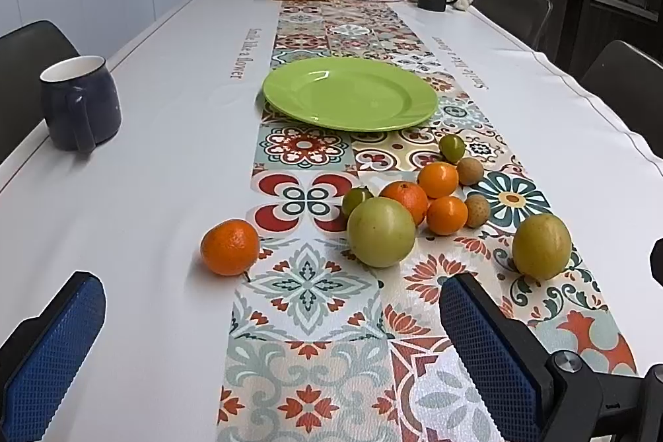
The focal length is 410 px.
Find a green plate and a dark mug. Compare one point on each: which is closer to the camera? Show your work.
Green plate: at (351, 94), depth ≈ 51.5 cm
Dark mug: at (80, 100), depth ≈ 37.1 cm
Compare the depths: 37.1 < 51.5
Closer to the camera: dark mug
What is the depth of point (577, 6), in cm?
157.1
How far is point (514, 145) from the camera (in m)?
0.42
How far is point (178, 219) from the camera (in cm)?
32.9
